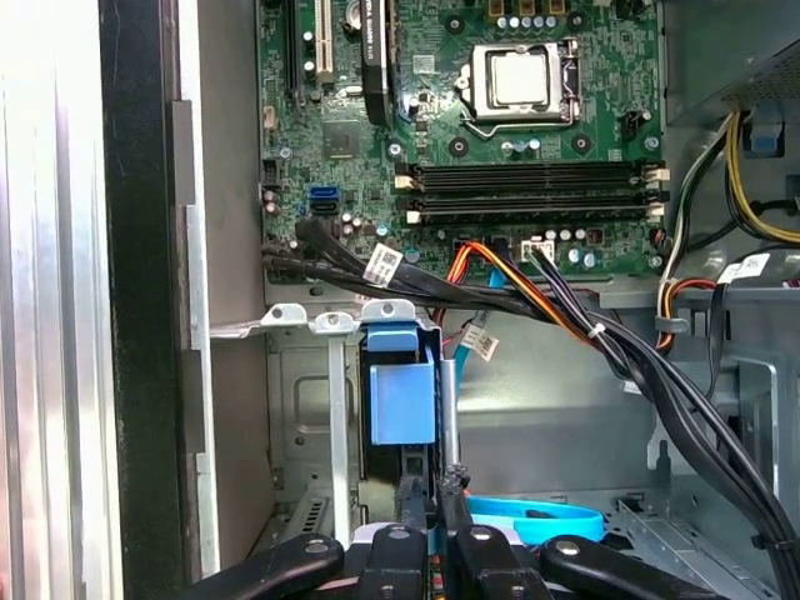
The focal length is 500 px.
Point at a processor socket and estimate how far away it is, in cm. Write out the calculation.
Position in the image: (523, 86)
Endpoints: (459, 93), (579, 84)
Size in the image = √((579 − 459)² + (93 − 84)²) = 120 px
Real size ≈ 7.4 cm
Distance from the camera = focal length × real size / size in the image = 500 × 7.4 / 120 = 30.8 cm
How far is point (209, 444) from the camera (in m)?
0.153
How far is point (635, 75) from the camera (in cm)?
30.1
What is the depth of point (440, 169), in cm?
29.3
